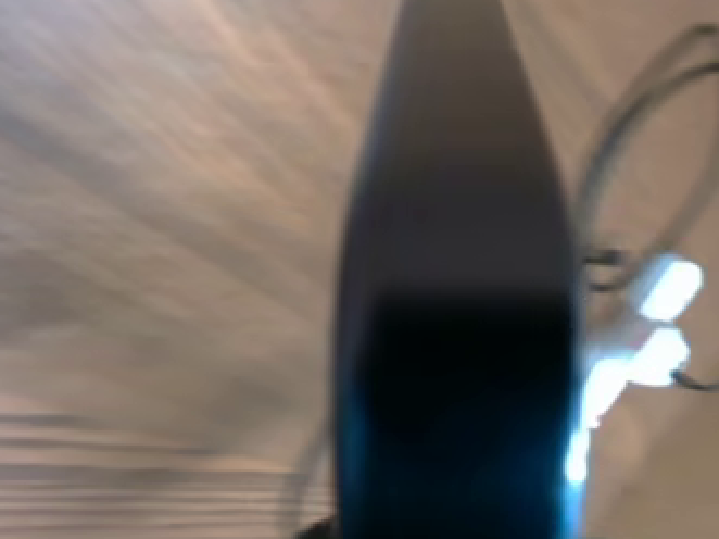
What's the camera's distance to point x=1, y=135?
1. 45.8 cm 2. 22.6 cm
2.
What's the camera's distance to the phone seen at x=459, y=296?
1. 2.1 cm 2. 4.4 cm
2.
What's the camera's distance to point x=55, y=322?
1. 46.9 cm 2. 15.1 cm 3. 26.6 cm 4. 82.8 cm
3.
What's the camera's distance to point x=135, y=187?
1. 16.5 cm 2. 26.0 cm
2.
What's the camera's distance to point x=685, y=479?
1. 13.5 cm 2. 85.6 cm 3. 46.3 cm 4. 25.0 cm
2.
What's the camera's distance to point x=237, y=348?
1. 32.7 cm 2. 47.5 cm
1.
